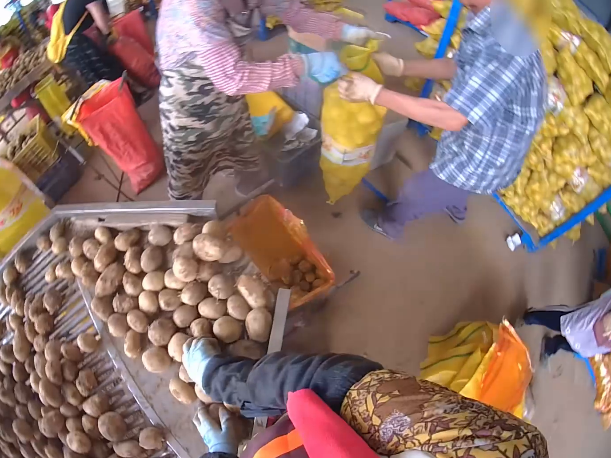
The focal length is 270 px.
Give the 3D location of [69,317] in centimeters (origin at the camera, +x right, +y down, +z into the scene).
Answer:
(-64.5, 25.0, 51.0)

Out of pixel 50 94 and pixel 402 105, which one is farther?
pixel 50 94

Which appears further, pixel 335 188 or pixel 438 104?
pixel 335 188

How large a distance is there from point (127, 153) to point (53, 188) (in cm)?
88.2

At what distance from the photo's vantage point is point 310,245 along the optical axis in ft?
2.295

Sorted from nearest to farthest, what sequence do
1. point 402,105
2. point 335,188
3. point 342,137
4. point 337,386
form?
1. point 337,386
2. point 402,105
3. point 342,137
4. point 335,188

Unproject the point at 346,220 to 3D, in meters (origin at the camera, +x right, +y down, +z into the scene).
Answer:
(0.220, -0.048, 1.453)

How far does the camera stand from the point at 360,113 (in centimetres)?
74.9

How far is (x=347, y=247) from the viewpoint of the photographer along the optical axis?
1507mm

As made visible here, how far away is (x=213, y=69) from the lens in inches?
20.58

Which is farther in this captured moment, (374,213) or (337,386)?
(374,213)

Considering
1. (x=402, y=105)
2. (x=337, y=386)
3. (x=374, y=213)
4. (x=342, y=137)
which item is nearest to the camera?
(x=337, y=386)

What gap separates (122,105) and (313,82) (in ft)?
3.098

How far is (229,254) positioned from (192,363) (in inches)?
9.62

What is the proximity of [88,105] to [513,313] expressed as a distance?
2584 millimetres

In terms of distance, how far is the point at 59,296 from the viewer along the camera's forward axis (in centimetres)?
50.0

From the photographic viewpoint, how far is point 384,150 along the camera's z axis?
4.434 feet

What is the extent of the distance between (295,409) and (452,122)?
0.688 metres

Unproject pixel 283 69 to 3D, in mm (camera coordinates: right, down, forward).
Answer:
(-46, -381, 570)

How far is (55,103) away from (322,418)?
2323 millimetres

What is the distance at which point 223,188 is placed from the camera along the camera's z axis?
1.493 m

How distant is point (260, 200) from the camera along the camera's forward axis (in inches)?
29.13

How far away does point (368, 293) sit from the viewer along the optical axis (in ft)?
4.665
